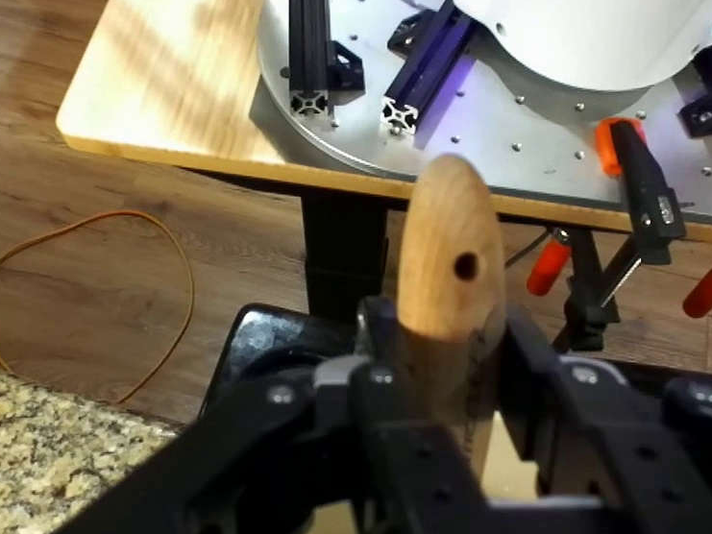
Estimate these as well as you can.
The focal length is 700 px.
- farthest of the point at (594, 496) and the point at (78, 382): point at (78, 382)
- closer to camera (the point at (383, 362) vs the point at (630, 502)): point at (630, 502)
- farther one between the point at (535, 432) and the point at (650, 497): point at (535, 432)
- the point at (688, 384) range from camera (inches): 5.0
- the point at (594, 496)–the point at (383, 362) distance (inches): 1.9
- real distance the point at (650, 497) to the point at (688, 384) (inches): 1.7
- the point at (535, 432) / the point at (78, 382) distance (inches): 50.8
